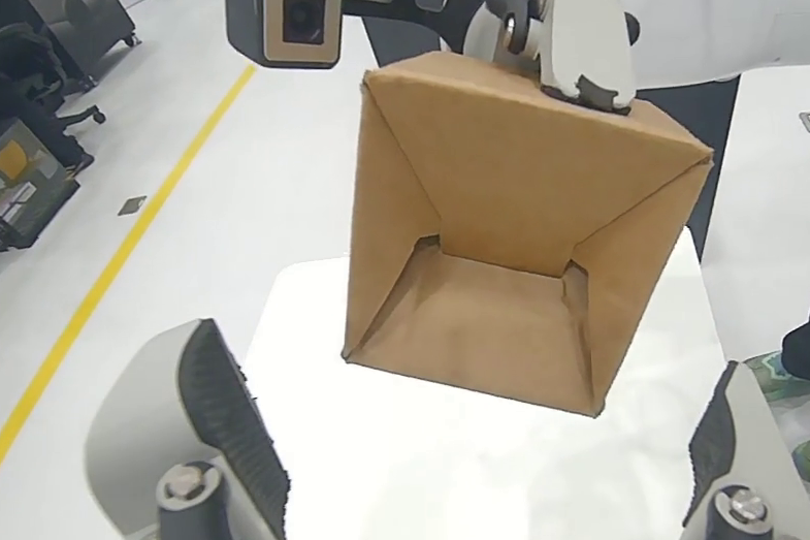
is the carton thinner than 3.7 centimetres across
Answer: Nope.
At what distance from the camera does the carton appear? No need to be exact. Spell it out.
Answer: Fourteen centimetres.
